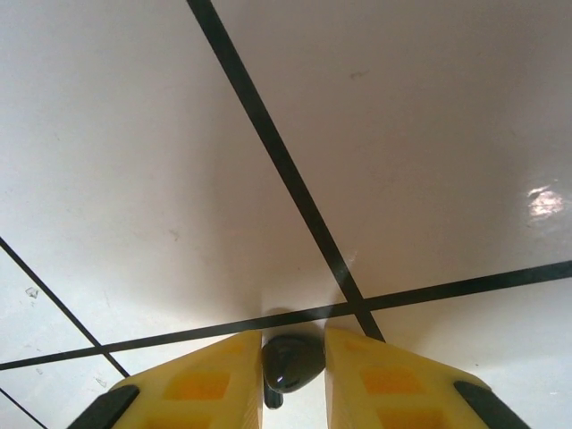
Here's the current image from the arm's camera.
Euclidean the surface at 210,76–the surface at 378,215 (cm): 4.1
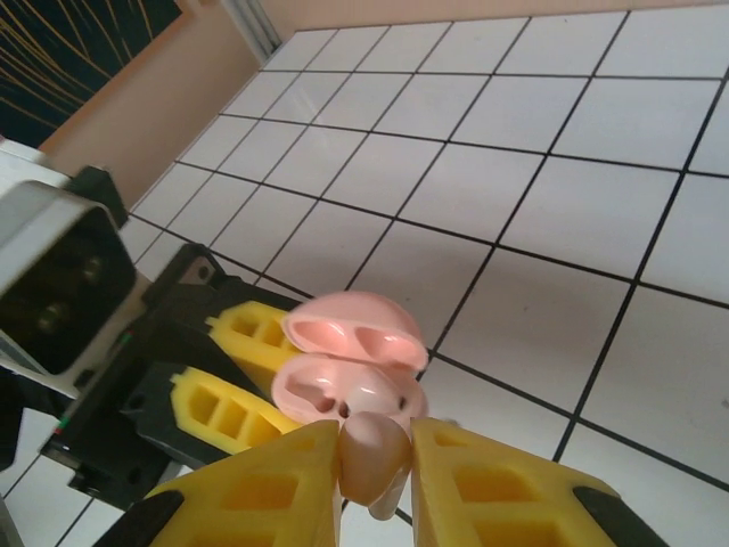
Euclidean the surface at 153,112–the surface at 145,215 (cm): 18.9
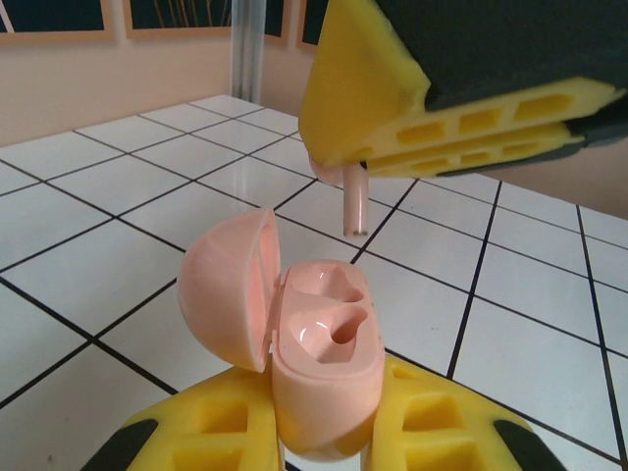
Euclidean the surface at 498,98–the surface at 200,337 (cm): 6.7
